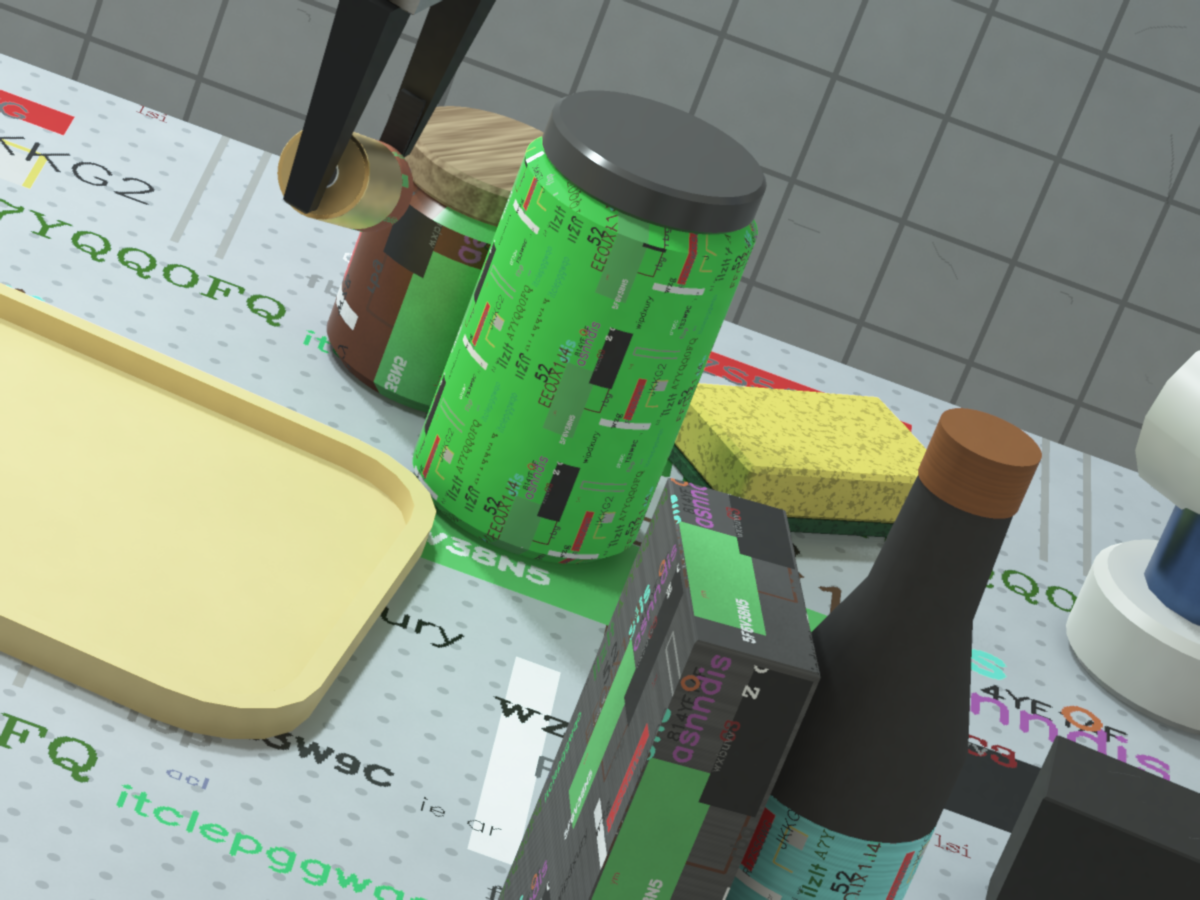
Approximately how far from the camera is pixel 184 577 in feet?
4.870

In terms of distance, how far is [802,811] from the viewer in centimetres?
125.0

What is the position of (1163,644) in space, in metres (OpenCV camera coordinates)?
(0.206, 0.071, 1.635)

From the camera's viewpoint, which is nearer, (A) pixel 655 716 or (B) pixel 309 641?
(A) pixel 655 716

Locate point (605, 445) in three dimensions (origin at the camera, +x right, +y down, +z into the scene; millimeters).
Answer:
(2, -2, 1565)

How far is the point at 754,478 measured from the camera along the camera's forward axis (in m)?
1.656

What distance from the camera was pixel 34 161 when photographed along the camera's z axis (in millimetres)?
1737

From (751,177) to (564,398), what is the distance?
0.331ft

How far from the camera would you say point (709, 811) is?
1227mm

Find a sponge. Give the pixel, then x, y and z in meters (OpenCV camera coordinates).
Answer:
(801,455), at (0.076, 0.002, 1.678)

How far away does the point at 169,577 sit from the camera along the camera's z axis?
1.481 meters

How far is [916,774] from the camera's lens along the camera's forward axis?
124.5 centimetres

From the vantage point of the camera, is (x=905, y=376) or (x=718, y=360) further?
(x=905, y=376)

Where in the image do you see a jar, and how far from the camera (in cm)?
[590,327], 154.3 cm

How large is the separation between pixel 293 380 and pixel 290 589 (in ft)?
0.536

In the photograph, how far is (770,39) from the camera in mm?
1951

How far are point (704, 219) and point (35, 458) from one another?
0.795 feet

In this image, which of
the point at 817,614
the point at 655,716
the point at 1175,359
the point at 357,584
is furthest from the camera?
the point at 1175,359

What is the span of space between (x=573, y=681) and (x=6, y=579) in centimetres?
20.2
